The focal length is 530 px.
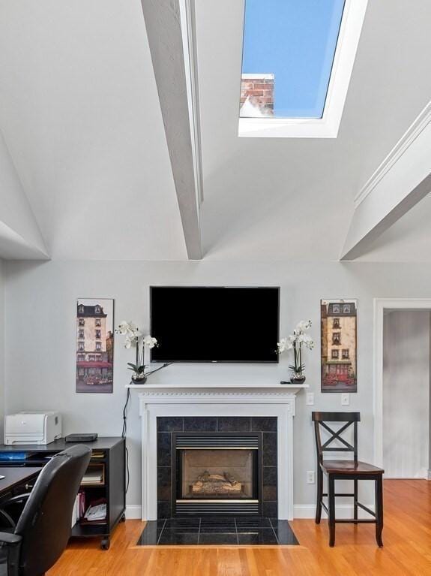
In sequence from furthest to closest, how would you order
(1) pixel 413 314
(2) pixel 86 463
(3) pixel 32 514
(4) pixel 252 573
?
(1) pixel 413 314 > (4) pixel 252 573 > (2) pixel 86 463 > (3) pixel 32 514

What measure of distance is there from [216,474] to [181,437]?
1.63ft

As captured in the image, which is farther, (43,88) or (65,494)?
(43,88)

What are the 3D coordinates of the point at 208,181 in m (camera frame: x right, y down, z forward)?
(-0.05, -0.81, 4.02)

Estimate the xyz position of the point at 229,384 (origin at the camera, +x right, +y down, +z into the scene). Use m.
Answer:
(0.13, 0.86, 4.71)

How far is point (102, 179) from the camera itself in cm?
404

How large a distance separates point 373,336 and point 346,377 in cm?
45

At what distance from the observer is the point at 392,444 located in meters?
6.17

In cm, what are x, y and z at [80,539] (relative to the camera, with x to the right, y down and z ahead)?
(-107, 199, 419)

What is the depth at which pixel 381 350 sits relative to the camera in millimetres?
4879

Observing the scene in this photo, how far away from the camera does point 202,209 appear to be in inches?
171

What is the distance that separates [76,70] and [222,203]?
1544mm

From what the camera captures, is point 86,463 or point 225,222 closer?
point 86,463

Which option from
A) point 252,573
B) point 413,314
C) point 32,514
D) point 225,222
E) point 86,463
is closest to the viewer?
point 32,514

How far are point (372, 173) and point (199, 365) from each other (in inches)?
88.2

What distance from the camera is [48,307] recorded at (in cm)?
484

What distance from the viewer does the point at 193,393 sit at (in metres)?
4.70

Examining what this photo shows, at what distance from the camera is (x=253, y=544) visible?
4078 millimetres

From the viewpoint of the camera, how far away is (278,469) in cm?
471

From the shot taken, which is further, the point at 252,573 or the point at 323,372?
the point at 323,372

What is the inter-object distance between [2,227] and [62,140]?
761 mm

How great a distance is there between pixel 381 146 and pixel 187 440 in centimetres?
293

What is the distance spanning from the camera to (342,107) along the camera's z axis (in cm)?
344
